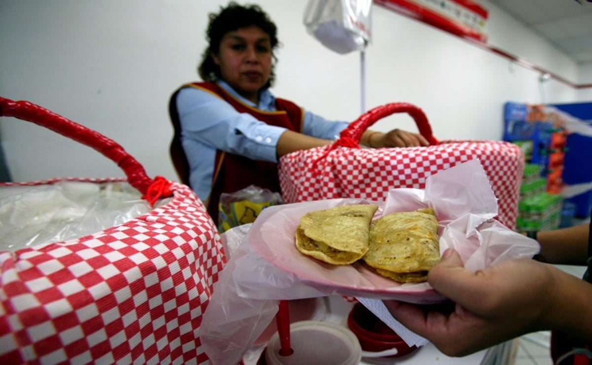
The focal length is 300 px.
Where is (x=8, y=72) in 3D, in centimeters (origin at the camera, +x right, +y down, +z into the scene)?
(-82, -31, 84)

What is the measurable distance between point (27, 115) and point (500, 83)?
192 inches

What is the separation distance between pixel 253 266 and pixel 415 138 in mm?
557

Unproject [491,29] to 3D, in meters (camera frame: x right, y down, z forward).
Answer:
(2.29, -1.79, 3.47)

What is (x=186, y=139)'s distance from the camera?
3.09 ft

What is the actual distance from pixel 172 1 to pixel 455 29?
2.74m

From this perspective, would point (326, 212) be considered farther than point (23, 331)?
Yes

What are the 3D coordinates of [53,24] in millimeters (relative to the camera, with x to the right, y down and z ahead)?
(-762, -496, 930)

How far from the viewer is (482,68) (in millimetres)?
3539

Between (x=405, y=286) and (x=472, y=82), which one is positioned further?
(x=472, y=82)

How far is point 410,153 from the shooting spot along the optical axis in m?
0.56

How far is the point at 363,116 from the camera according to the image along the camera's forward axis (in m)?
0.70

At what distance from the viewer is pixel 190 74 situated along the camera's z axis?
133cm

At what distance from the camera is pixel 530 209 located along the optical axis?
9.59ft

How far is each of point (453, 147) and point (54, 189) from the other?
86 cm

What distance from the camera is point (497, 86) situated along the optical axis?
391 cm

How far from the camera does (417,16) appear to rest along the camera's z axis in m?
2.46

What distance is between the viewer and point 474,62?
11.1 ft

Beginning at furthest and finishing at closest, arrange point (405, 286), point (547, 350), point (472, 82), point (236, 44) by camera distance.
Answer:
point (472, 82)
point (547, 350)
point (236, 44)
point (405, 286)

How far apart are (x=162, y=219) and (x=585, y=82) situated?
365 inches

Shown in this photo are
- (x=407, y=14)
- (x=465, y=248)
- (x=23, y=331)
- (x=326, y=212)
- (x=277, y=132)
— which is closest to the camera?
(x=23, y=331)

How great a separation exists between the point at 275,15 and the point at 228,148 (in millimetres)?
1153

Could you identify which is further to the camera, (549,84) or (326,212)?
(549,84)
